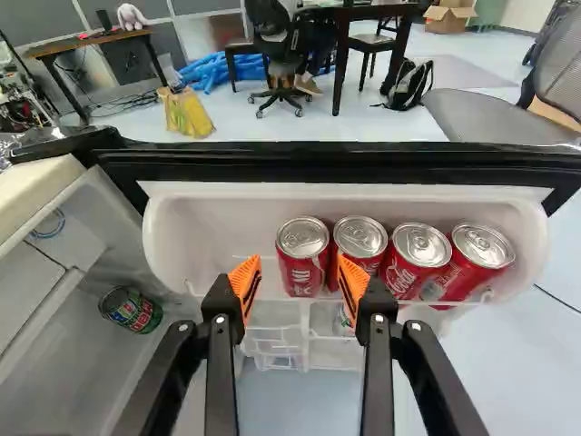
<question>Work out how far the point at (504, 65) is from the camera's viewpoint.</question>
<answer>Roughly 311.9 centimeters</answer>
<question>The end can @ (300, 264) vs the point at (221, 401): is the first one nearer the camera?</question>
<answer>No</answer>
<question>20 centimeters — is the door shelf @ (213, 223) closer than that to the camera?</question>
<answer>No</answer>
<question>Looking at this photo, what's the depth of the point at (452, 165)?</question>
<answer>Roughly 18.6 centimeters</answer>
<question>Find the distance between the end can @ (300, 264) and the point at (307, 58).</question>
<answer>Roughly 244.4 centimeters</answer>
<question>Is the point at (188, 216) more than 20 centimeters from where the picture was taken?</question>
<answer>Yes</answer>
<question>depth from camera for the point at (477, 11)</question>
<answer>Roughly 452.8 centimeters</answer>
